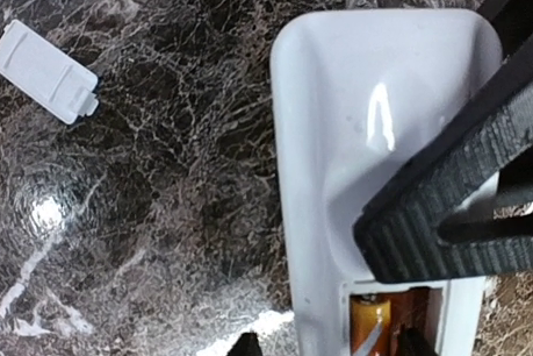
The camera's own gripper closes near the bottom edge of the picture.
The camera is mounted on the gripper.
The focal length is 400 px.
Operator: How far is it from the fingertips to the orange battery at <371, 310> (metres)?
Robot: 0.019 m
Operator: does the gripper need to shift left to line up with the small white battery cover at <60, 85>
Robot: yep
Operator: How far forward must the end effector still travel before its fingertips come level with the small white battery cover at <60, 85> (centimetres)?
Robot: 7.7 cm
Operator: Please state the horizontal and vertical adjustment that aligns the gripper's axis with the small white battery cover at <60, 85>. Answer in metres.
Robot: 0.113 m to the left; 0.048 m up
